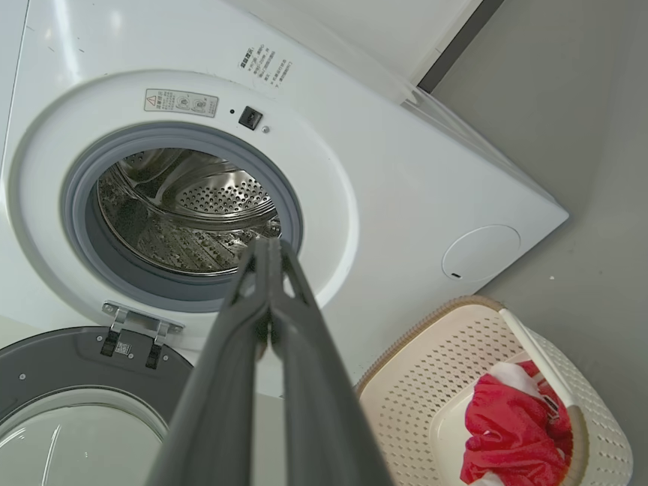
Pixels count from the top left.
Query: Find the depth of the grey-rimmed door.
Result: approx. 17.7 inches
Query: Depth comparison between pixel <557, 75> and pixel <0, 374>: which is farther?
Result: pixel <557, 75>
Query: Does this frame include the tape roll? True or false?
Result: false
Query: How far back from the lens is pixel <376, 219>?
Result: approx. 20.2 inches
